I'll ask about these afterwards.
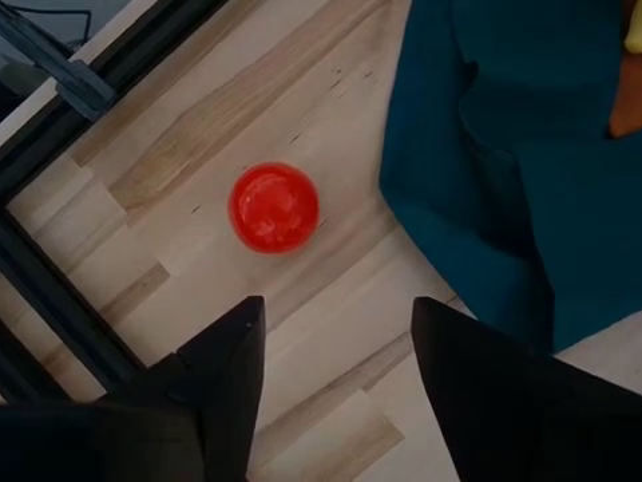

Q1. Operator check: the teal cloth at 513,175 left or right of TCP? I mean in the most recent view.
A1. right

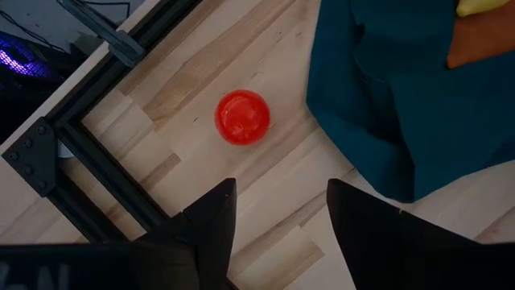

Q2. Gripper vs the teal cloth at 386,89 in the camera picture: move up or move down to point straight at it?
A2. up

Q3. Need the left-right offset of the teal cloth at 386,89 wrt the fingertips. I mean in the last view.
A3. right 11.2 cm

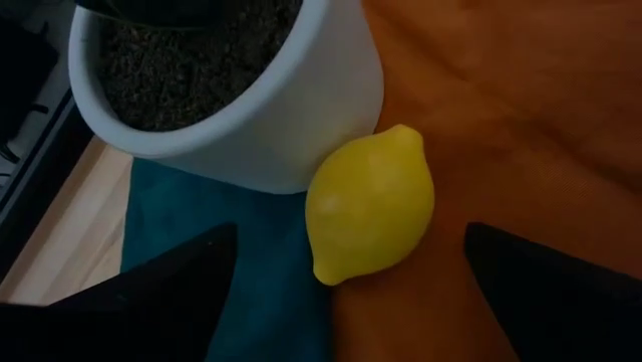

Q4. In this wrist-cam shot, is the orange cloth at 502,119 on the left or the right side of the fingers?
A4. right

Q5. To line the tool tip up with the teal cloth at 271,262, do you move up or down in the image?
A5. down

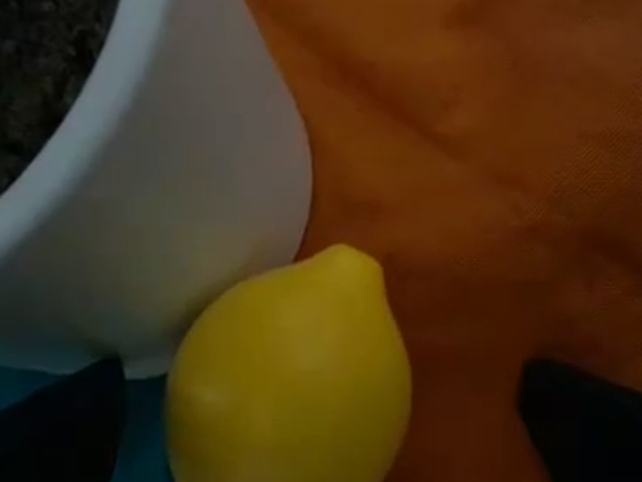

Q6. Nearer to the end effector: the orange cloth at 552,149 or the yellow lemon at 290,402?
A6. the yellow lemon

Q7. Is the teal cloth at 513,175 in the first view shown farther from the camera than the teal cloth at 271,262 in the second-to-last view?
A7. yes

